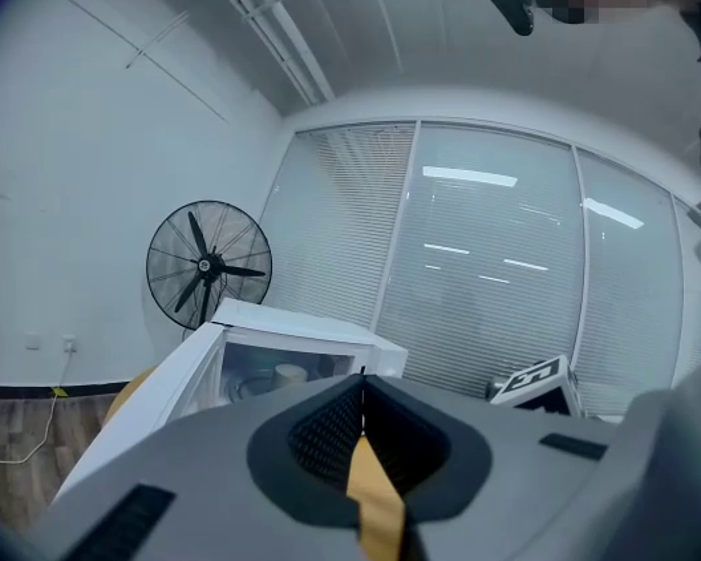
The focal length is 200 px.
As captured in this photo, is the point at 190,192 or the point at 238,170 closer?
the point at 190,192

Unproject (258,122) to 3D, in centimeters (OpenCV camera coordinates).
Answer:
(-83.6, -140.0, 143.3)

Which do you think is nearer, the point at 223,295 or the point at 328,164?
the point at 223,295

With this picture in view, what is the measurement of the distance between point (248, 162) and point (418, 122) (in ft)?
4.515

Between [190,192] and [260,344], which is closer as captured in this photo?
[260,344]

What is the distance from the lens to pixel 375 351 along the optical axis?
46.1 centimetres

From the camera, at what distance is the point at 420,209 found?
3.498 feet

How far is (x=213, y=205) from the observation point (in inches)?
40.48

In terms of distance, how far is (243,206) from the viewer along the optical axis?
149.4 centimetres

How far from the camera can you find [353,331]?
0.572m

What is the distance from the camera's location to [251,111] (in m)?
1.341

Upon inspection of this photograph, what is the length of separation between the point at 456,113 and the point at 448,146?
34.2 centimetres

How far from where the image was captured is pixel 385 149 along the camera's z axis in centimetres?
121.5

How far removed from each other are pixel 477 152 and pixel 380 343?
1292 mm

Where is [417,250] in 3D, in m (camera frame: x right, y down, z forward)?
(0.361, -0.162, 1.038)

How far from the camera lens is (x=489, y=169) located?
3.119 ft

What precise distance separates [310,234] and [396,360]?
105.0cm
